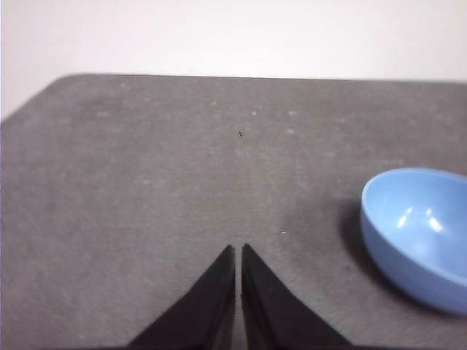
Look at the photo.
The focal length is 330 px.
How far forward must the end effector still travel before its fingertips draw level with the blue bowl at (417, 236)?

6.1 inches

State the lateral offset of the blue bowl at (417, 236) with respect to the gripper tips.

right by 6.2 inches

